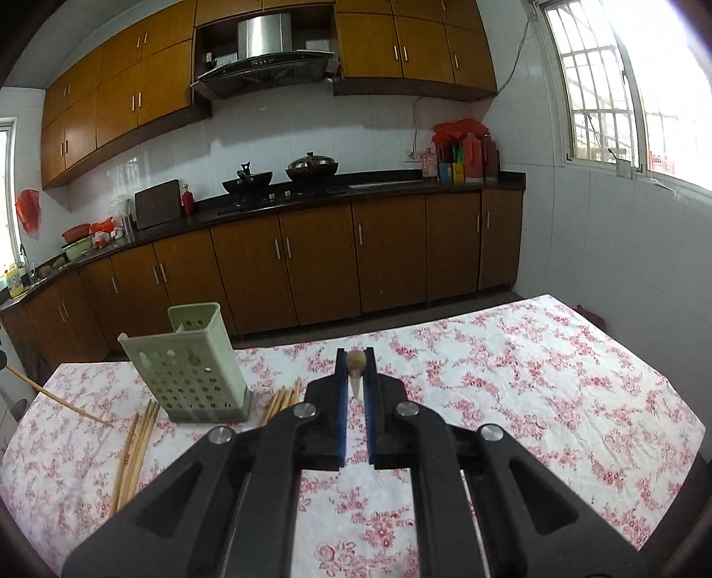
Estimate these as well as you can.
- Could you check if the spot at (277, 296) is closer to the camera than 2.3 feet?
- no
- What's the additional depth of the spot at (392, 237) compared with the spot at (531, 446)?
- 4.1 feet
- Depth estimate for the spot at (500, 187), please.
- 4.8 feet
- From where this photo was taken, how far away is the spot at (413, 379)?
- 1.2 feet
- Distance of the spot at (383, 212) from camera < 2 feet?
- no
